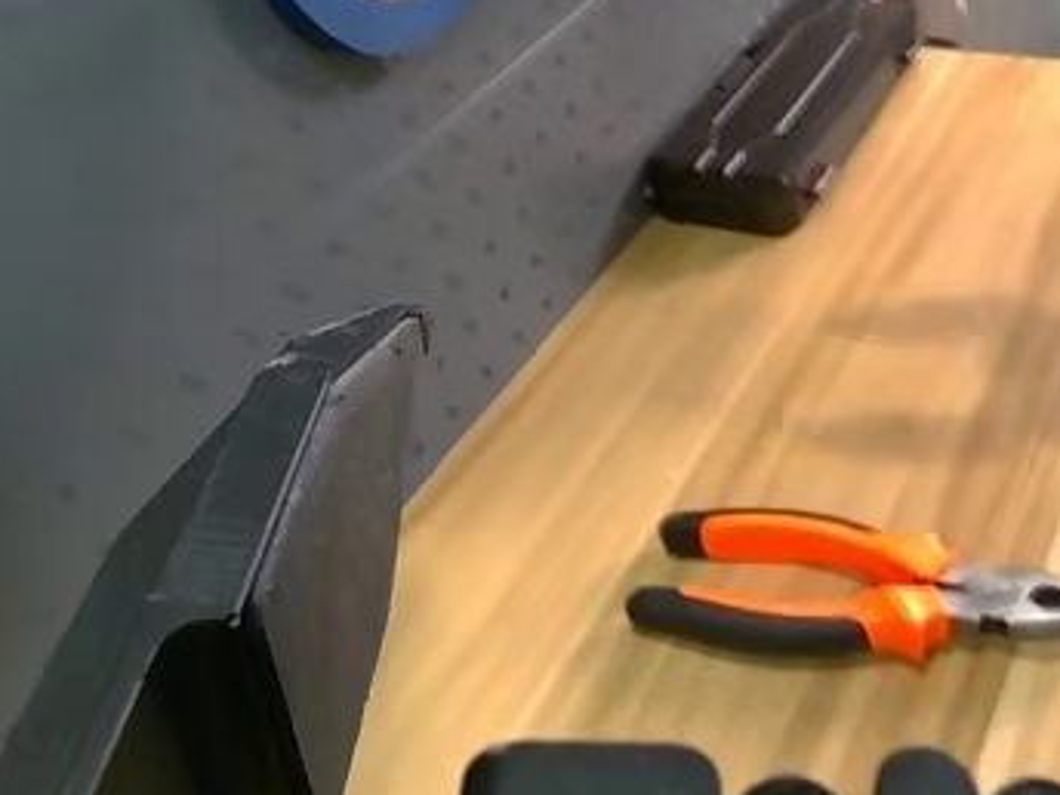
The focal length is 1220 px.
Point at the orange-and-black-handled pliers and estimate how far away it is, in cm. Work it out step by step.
Position in the image: (925, 596)
Edge pixels: (871, 653), (876, 533)
Size in pixels = √((876 - 871)² + (653 - 533)²) = 120 px
Actual size ≈ 4.0 cm
Distance = focal length × actual size / size in pixels = 1220 × 4.0 / 120 = 40.7 cm
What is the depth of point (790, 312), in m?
0.531
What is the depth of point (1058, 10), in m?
1.013
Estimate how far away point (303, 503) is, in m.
0.090
